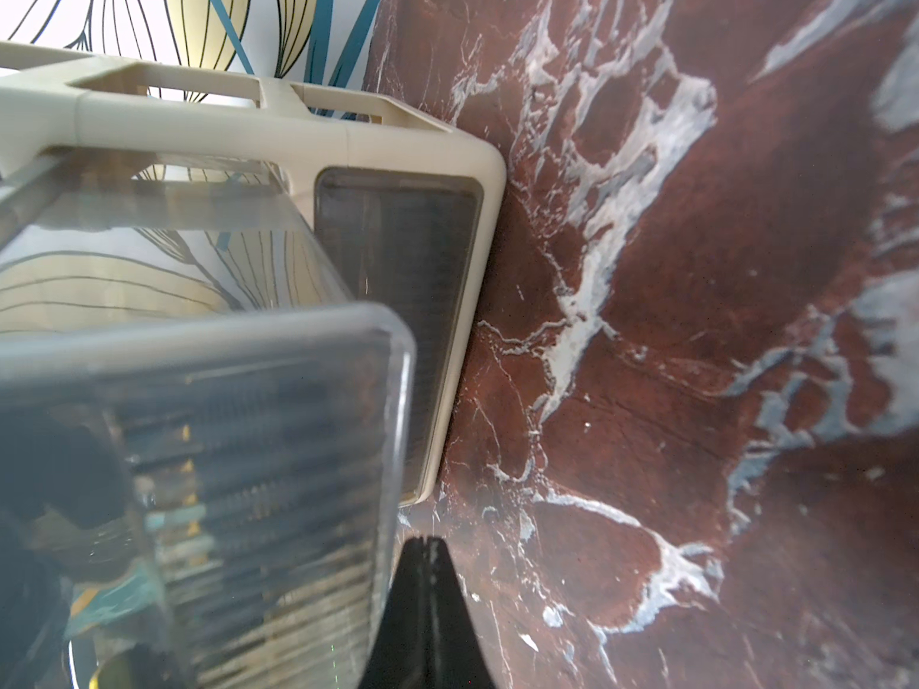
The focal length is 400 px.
Q: Which direction and how far sideways to align the fingertips with the beige organizer at (416, 141) in inches?
A: 0.1 inches left
Q: How far forward is the beige organizer at (416, 141), measured from the fingertips along where the gripper points?
(A) 3.7 inches (B) 6.0 inches (C) 2.4 inches
A: (A)
